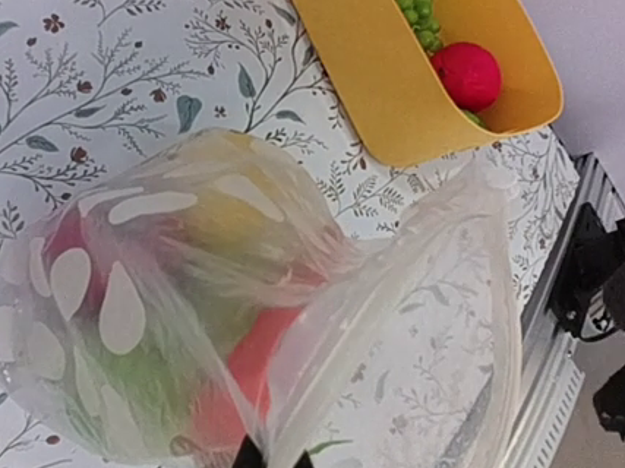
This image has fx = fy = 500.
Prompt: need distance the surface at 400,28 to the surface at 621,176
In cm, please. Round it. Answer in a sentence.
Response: As the crow flies, the surface at 400,28 to the surface at 621,176 is 59 centimetres.

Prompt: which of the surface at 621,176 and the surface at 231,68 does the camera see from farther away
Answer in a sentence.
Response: When the surface at 621,176 and the surface at 231,68 are compared by camera distance, the farther is the surface at 621,176.

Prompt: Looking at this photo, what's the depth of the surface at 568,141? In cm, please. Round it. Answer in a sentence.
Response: The range from the camera to the surface at 568,141 is 72 centimetres.

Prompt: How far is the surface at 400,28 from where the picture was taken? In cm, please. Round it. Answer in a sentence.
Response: Looking through the camera, the surface at 400,28 is about 34 centimetres away.

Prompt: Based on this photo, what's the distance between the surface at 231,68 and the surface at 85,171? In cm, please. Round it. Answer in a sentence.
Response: In the real scene, the surface at 231,68 and the surface at 85,171 are separated by 15 centimetres, point to point.

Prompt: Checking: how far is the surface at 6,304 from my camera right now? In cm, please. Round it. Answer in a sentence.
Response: The depth of the surface at 6,304 is 26 centimetres.

